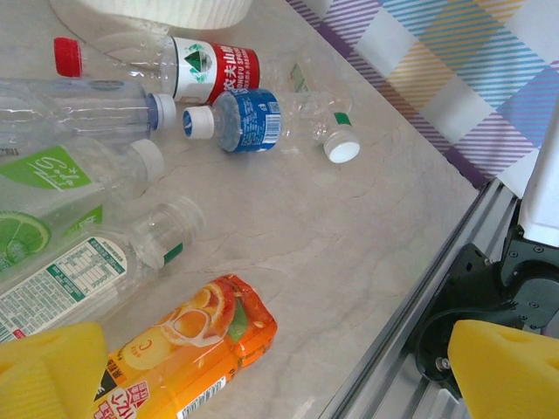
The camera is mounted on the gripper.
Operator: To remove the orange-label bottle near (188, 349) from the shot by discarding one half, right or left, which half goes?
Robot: left
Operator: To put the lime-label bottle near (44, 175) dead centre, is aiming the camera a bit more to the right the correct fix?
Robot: no
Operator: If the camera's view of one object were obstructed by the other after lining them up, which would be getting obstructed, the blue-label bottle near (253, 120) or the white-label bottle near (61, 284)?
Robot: the blue-label bottle
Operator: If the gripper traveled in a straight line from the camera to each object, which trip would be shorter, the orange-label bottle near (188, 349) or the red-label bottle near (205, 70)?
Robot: the orange-label bottle
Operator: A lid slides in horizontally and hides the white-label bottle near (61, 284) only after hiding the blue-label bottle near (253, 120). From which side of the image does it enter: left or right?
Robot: right
